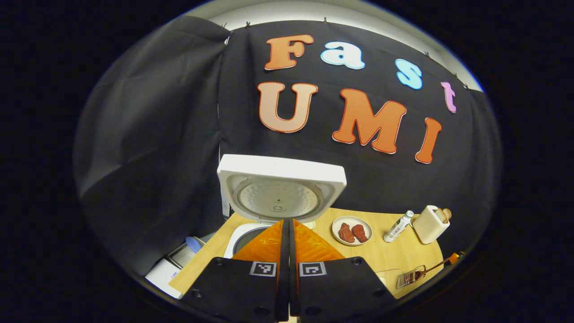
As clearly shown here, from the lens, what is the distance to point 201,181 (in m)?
0.826

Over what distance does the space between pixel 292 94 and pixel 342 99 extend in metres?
0.253

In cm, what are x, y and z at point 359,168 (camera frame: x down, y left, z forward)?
(2.0, -35.9, 65.4)

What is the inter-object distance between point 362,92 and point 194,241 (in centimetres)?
158.4

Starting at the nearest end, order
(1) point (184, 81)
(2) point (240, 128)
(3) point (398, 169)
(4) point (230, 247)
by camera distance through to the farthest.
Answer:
(4) point (230, 247) → (1) point (184, 81) → (3) point (398, 169) → (2) point (240, 128)

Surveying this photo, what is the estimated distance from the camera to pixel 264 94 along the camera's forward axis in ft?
2.295

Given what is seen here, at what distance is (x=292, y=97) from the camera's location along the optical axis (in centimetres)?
65.9

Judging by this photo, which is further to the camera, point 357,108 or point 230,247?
point 357,108

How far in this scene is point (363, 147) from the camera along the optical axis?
0.616 meters

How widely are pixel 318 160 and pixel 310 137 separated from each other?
14.0 cm

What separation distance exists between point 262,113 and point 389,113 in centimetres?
66.6

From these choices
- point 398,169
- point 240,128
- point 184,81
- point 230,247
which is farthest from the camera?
point 240,128

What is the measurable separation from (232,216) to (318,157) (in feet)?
1.754

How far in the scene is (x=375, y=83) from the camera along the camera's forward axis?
47.9 cm

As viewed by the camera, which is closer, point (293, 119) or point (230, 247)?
point (230, 247)

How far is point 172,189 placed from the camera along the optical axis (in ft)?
1.868

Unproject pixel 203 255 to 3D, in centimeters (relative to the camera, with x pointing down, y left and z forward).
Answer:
(36.9, 30.1, 34.1)

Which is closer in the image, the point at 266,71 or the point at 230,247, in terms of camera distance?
the point at 230,247

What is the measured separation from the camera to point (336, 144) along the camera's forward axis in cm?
65.8

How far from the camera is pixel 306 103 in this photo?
64.4 centimetres

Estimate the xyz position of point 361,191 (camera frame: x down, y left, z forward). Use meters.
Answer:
(0.167, -0.396, 0.693)

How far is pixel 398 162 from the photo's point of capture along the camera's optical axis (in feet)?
1.948

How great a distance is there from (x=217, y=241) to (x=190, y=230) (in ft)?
2.002
